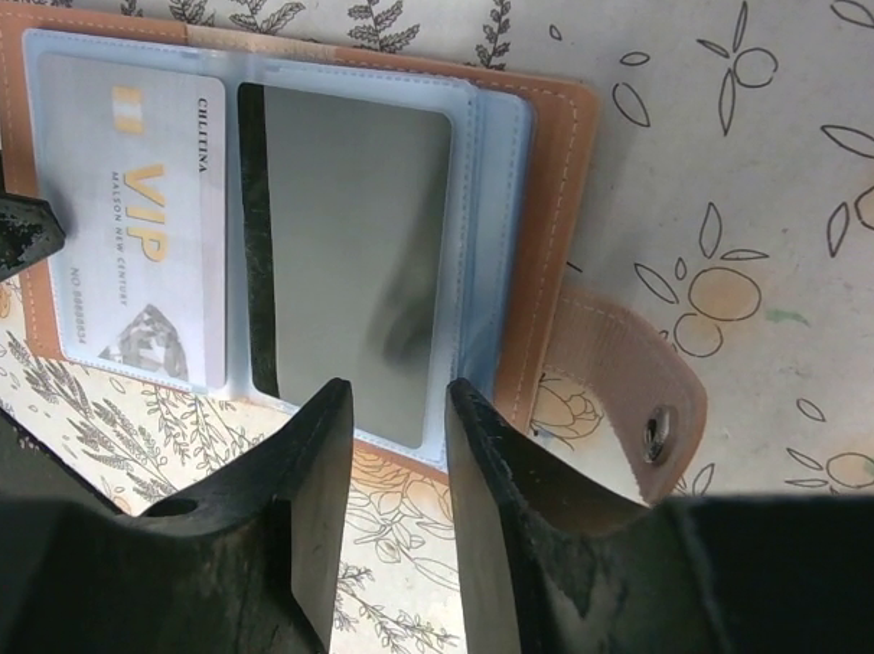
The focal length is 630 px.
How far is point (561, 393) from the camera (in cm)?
14.5
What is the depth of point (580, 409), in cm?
14.5
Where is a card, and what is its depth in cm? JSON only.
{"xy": [129, 124], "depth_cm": 15.9}
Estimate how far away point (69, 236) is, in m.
0.179
